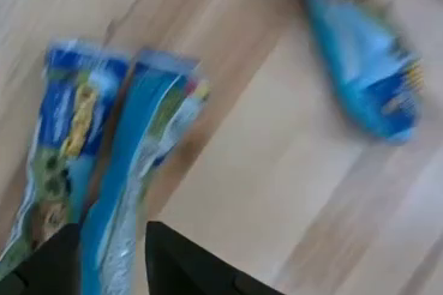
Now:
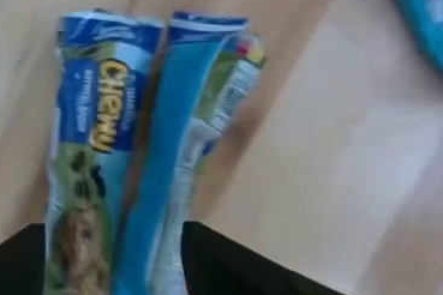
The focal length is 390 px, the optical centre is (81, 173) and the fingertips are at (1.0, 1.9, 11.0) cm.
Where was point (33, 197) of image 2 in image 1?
[10, 189]
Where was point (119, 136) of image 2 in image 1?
[85, 147]
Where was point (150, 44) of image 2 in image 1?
[118, 76]
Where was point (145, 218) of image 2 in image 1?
[102, 213]
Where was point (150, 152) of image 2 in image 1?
[111, 161]
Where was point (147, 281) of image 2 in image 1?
[97, 265]
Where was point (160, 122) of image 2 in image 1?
[121, 138]
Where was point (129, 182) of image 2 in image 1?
[91, 183]
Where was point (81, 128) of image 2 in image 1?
[56, 137]
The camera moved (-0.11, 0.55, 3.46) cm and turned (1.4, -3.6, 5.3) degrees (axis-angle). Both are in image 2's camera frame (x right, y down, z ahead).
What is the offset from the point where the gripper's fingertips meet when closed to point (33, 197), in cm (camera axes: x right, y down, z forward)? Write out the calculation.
Same point in image 1: (10, 189)
Lens distortion: small
Without the rotation = (10, 189) rotated by (-1.4, 3.6, -5.3) degrees = (37, 204)
Shift in y = 204 - 197 = 7 px, too small to triangulate
Estimated depth ~ 17.2 cm
Right of the camera = (x - centre x) * depth / focal length = (33 - 81) * 17.2 / 390 = -2.1 cm
Down from the camera = (y - centre y) * depth / focal length = (197 - 173) * 17.2 / 390 = 1.1 cm
Offset = (right, down, depth) - fingertips = (-2.1, 1.1, 17.2) - (1.0, 1.9, 11.0) = (-3.1, -0.8, 6.2) cm
Between the fingers? no
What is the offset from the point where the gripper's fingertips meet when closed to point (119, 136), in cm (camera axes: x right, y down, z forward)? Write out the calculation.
Same point in image 1: (85, 147)
Lens distortion: small
Without the rotation = (85, 147) rotated by (-1.4, 3.6, -5.3) degrees = (108, 155)
Shift in y = 155 - 136 = 19 px
Pixels from centre = 155 - 173 = -18 px
Depth = (focal length * move down - pixels from centre * move ahead) / shift = (390 * 0.55 - (-18) * 3.46) / 19 = (214.5 - (-62.28)) / 19 = 276.78 / 19 = 14.6 cm
Right of the camera = (x - centre x) * depth / focal length = (119 - 81) * 14.6 / 390 = 1.4 cm
Down from the camera = (y - centre y) * depth / focal length = (136 - 173) * 14.6 / 390 = -1.4 cm
Offset = (right, down, depth) - fingertips = (1.4, -1.4, 14.6) - (1.0, 1.9, 11.0) = (0.4, -3.3, 3.6) cm
Between the fingers? no
